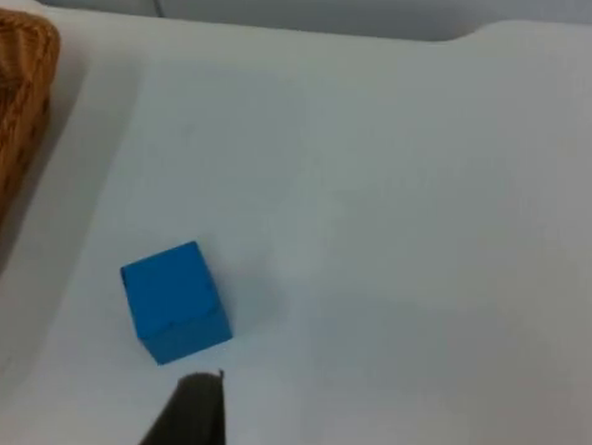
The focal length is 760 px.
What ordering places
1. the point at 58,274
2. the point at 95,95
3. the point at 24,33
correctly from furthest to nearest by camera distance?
the point at 95,95, the point at 24,33, the point at 58,274

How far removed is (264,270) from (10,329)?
0.172 meters

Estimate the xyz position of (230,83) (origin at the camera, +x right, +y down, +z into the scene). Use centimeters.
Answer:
(-5.0, -10.7, 58.3)

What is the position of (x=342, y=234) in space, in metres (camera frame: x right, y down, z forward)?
(0.031, 0.008, 0.508)

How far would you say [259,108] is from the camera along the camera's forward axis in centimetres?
56.8

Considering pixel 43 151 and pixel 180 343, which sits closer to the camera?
pixel 180 343

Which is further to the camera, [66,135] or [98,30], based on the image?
[98,30]

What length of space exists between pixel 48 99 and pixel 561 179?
1.212ft

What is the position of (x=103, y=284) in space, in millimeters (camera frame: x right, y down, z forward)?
(-129, 42, 506)

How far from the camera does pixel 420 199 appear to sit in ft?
1.694

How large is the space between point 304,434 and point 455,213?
0.175 m

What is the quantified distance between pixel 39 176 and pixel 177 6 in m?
0.203

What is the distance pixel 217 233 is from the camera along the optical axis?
518mm

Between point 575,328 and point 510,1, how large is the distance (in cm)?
25.3

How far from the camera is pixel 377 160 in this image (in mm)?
535

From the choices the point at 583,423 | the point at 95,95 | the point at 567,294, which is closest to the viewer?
the point at 583,423

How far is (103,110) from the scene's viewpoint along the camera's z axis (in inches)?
22.89

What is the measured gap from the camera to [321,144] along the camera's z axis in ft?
1.794

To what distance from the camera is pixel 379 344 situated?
0.468 m

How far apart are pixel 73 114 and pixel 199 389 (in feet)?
1.675

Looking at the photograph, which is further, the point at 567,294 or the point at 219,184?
the point at 219,184

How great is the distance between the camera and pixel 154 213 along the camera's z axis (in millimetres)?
530

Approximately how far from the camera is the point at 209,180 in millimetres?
540
